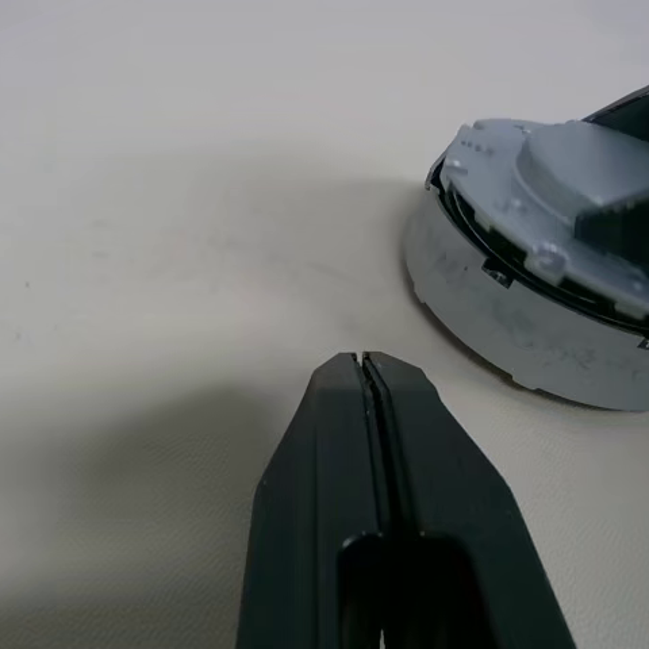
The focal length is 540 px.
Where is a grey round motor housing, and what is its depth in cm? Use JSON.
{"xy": [519, 317], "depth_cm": 11.7}
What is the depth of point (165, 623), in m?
0.079
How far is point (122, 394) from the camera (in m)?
0.106
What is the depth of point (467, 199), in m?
0.119
